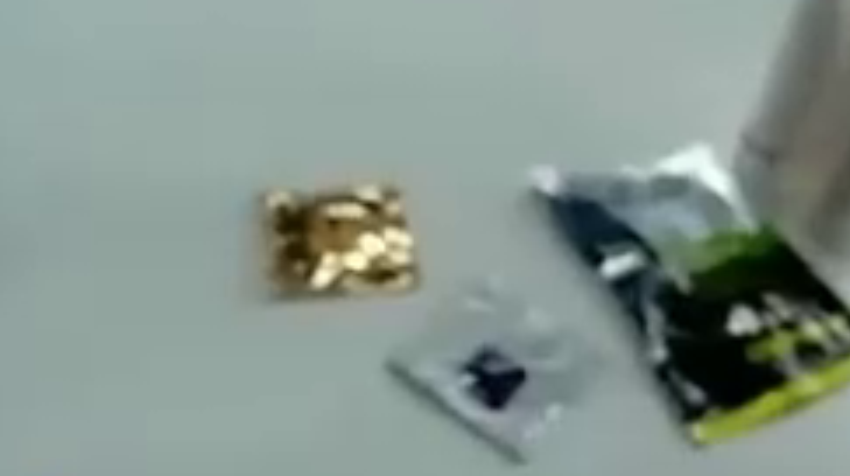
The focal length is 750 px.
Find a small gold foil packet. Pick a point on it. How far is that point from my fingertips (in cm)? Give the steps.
Where the fingertips would meet: pixel (470, 465), depth ≈ 12.4 cm
Small gold foil packet: pixel (337, 243), depth ≈ 31.1 cm
Ahead = object depth - fingertip depth = 31.1 - 12.4 = 18.7 cm
Right of the fingertips ≈ -6.0 cm
Down from the fingertips ≈ -2.3 cm
Distance = √(ahead² + right² + down²) = √(18.7² + (-6.0)² + (-2.3)²) = 19.8 cm
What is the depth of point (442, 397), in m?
0.26
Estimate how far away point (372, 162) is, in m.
0.36
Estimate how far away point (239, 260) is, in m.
0.29
